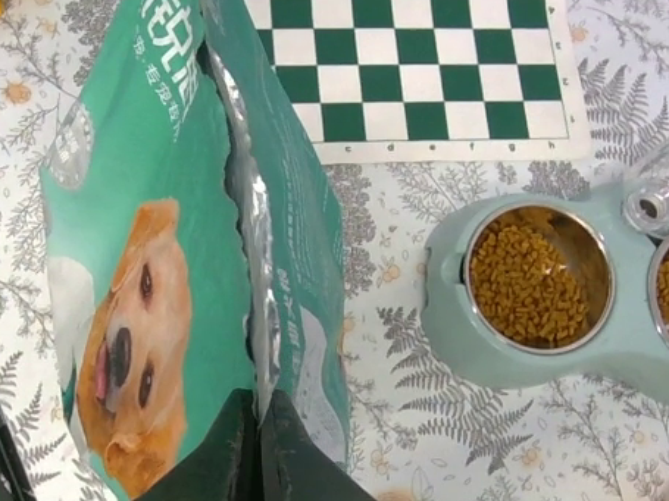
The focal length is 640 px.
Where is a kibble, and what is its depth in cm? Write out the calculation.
Position in the image: (524, 282)
Opposite edges: (487, 228), (560, 345)
Apparent size = √((560 − 487)² + (345 − 228)²) = 138 px
Actual size ≈ 10.7 cm
Depth = focal length × actual size ÷ apparent size = 640 × 10.7 ÷ 138 = 49.6 cm
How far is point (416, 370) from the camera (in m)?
0.508
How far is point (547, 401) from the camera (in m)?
0.513
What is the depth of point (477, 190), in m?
0.546
